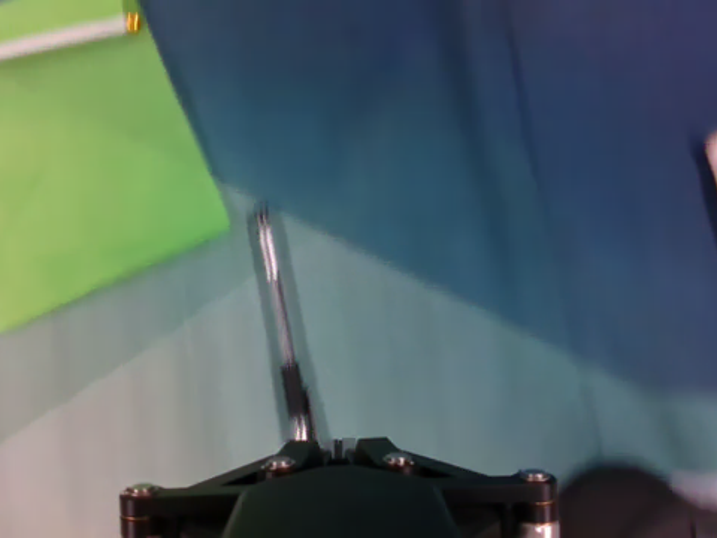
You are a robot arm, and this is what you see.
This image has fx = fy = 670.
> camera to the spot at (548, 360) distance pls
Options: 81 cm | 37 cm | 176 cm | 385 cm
37 cm
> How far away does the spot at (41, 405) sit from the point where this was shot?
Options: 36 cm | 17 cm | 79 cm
36 cm
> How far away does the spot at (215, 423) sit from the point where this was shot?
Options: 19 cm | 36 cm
36 cm
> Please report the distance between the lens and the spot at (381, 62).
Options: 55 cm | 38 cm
38 cm
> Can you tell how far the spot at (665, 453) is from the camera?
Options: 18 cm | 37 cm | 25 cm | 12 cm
37 cm
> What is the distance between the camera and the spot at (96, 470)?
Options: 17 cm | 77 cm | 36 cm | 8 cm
36 cm
